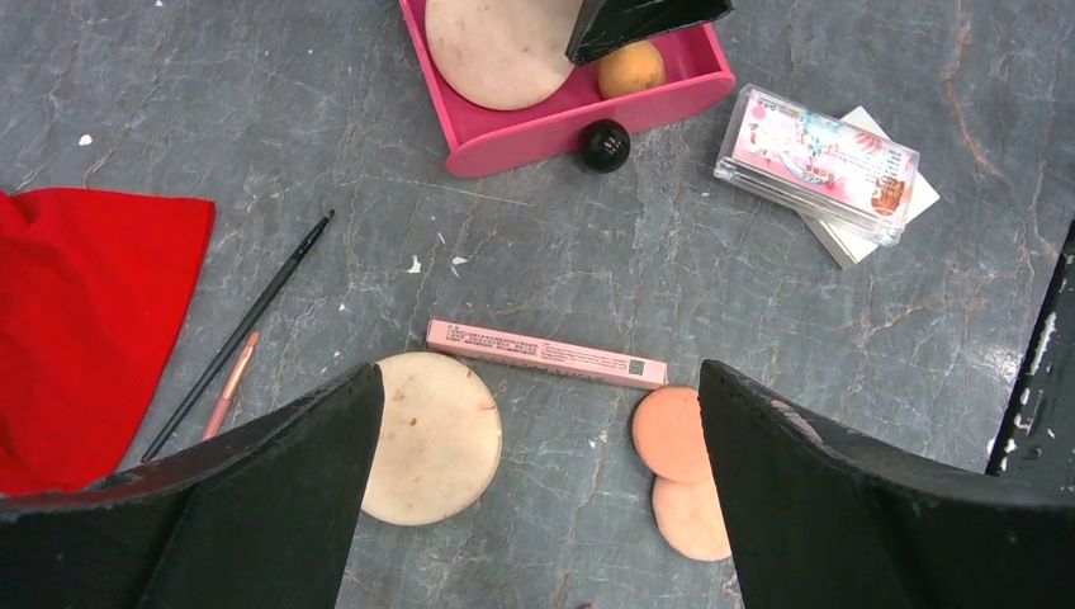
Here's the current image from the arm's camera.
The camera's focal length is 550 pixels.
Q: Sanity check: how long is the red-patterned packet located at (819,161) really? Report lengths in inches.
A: I'd guess 4.7 inches.
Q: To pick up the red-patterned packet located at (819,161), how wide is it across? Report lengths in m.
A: Probably around 0.063 metres.
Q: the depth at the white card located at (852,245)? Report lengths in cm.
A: I'd say 33.0 centimetres.
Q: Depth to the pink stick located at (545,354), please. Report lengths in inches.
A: Around 11.4 inches.
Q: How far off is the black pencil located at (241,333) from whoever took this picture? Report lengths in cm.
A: It's about 29.4 centimetres away.
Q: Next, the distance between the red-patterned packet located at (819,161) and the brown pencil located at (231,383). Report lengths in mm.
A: The distance is about 353 millimetres.
